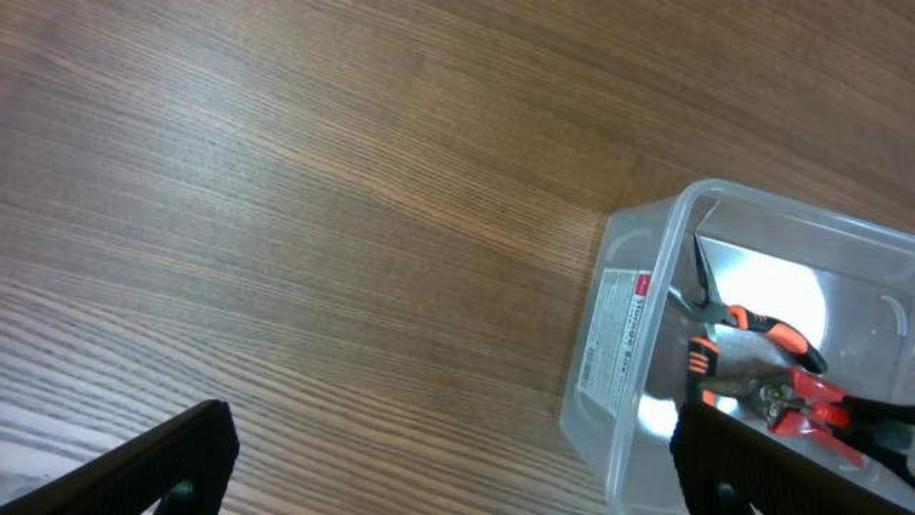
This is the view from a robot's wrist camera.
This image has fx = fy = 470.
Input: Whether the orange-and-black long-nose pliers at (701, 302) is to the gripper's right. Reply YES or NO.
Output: YES
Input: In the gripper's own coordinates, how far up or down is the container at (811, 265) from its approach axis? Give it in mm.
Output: The TCP, moving up or down in the gripper's frame to center on the container at (811, 265), needs to go 90 mm down.
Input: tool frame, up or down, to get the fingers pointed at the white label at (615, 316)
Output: To aim directly at the white label at (615, 316), the end effector must shift, in its own frame, down.
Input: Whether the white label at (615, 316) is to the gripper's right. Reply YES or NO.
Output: YES
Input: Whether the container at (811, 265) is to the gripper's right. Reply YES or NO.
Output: YES
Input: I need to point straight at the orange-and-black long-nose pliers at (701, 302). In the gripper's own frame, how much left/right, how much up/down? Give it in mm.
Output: It's 176 mm right and 103 mm down in the gripper's frame.
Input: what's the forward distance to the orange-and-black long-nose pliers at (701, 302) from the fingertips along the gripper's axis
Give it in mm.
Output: Still 217 mm.
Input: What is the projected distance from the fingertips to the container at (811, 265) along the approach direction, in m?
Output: The container at (811, 265) is 0.250 m ahead.
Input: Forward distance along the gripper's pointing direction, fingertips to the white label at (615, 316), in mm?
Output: 160 mm forward.
